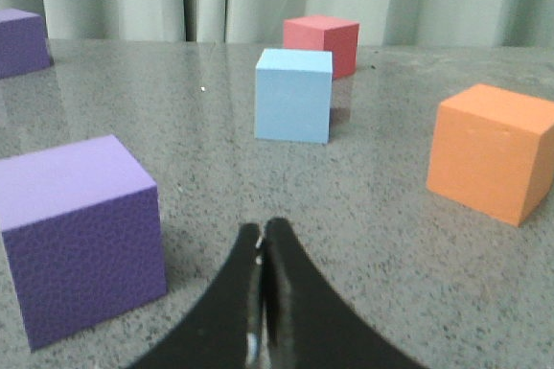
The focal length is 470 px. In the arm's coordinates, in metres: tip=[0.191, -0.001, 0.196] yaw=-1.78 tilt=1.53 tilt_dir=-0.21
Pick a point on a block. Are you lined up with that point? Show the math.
Block: at (497, 138)
Where the gripper would land if lowered vertically: below the image
Gap right in the image ≈ 0.133 m
Gap up in the image ≈ 0.159 m
Image right, in the arm's axes = (cos(yaw), sin(yaw)) = (cos(-1.78), sin(-1.78)) = (-0.208, -0.978)
Image up, in the arm's axes = (-sin(yaw), cos(yaw)) = (0.978, -0.208)
Move = gap right × image right + gap up × image up = 0.133 × (-0.208, -0.978) + 0.159 × (0.978, -0.208) = (0.128, -0.163) m
Goal = tip + move = (0.191, -0.001) + (0.128, -0.163) = (0.319, -0.164) m
Distance to move = √(0.128² + (-0.163)²) = 0.207 m
Lined up (within 0.02 m)? 0.207 ≥ 0.02, so no
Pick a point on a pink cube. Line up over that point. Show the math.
Pink cube: at (316, 33)
Where the gripper would land if lowered vertically: below the image
Gap right in the image ≈ 0.053 m
Gap up in the image ≈ 0.415 m
Image right, in the arm's axes = (cos(yaw), sin(yaw)) = (cos(-1.78), sin(-1.78)) = (-0.208, -0.978)
Image up, in the arm's axes = (-sin(yaw), cos(yaw)) = (0.978, -0.208)
Move = gap right × image right + gap up × image up = 0.053 × (-0.208, -0.978) + 0.415 × (0.978, -0.208) = (0.395, -0.138) m
Goal = tip + move = (0.191, -0.001) + (0.395, -0.138) = (0.586, -0.139) m
Distance to move = √(0.395² + (-0.138)²) = 0.418 m
Already lined up (within 0.02 m)? 0.418 ≥ 0.02, so no
